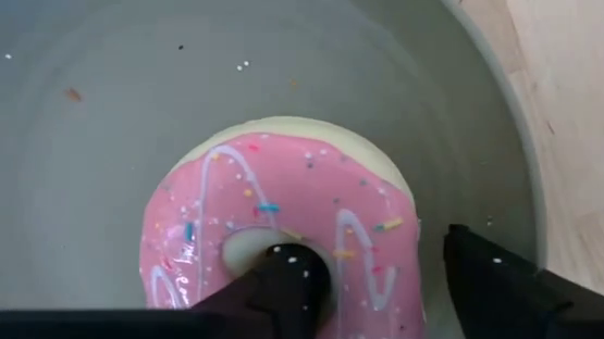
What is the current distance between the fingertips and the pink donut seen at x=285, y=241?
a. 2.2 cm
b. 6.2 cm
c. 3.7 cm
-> c.
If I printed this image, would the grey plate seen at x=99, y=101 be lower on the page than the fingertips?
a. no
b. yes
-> a.
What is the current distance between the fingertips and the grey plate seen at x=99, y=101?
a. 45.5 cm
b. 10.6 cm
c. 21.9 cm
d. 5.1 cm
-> b.
